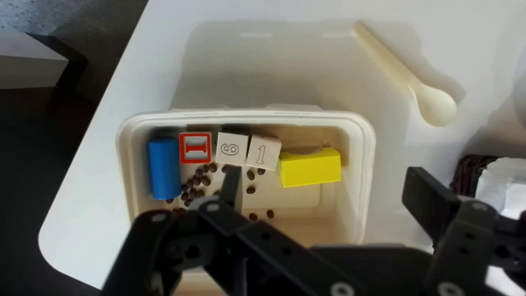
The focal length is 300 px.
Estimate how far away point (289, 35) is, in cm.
30.4
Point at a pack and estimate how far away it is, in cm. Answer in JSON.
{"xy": [497, 182], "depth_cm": 26.7}
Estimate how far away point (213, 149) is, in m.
0.305
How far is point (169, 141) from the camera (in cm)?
29.9
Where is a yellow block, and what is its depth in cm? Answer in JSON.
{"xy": [310, 169], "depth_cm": 30.2}
